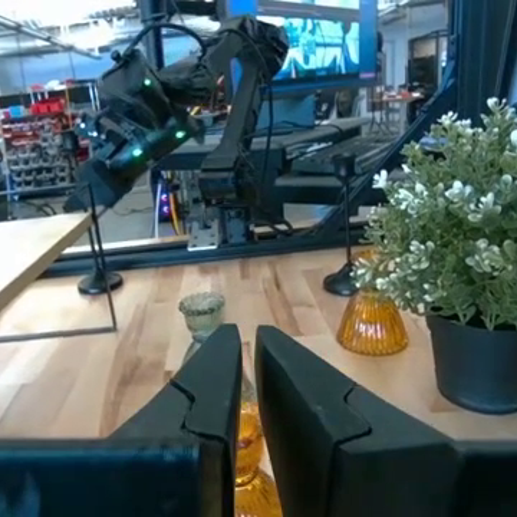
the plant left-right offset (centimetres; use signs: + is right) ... 17.7
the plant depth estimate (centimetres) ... 28.3
